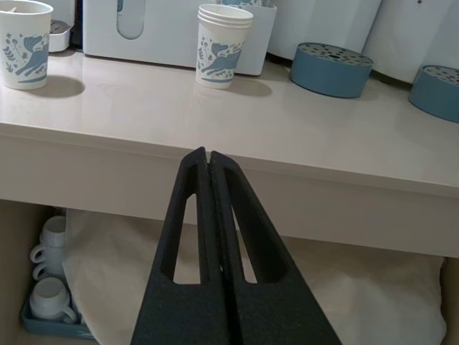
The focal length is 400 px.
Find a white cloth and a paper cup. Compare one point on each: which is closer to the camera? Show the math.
White cloth: pixel (372, 284), depth ≈ 69.3 cm
Paper cup: pixel (226, 24), depth ≈ 51.7 cm
Comparison: 51.7 < 69.3
Closer: paper cup
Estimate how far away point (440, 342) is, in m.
0.730
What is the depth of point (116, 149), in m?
0.417
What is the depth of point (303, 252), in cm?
72.4
